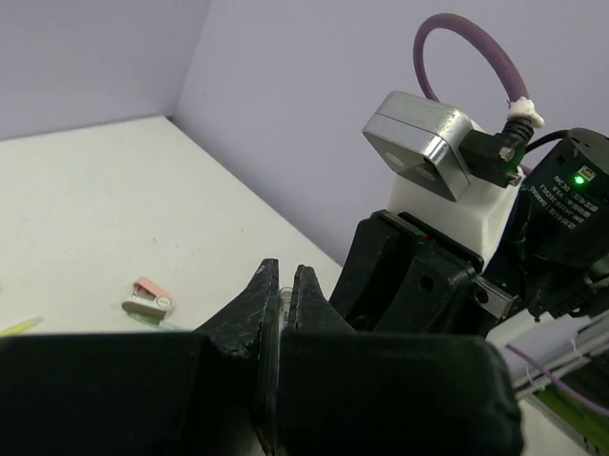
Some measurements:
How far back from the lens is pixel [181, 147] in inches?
33.4 in
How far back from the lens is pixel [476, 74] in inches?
24.2 in
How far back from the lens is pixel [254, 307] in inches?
3.8 in
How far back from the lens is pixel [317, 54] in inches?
28.4 in
